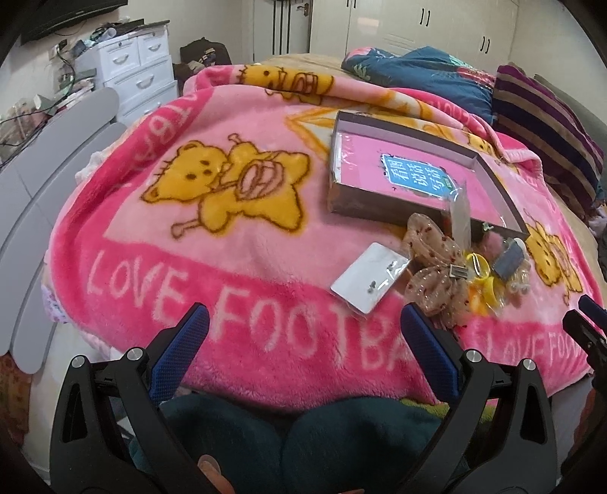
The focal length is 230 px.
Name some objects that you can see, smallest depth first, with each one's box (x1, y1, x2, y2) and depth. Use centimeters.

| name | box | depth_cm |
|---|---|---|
| white earring card | [331, 242, 410, 315] | 18.8 |
| yellow hair tie | [466, 253, 503, 309] | 19.1 |
| gray open box | [328, 111, 529, 241] | 23.5 |
| pink bear blanket | [47, 66, 602, 410] | 25.2 |
| blue floral pillow | [341, 46, 495, 124] | 54.9 |

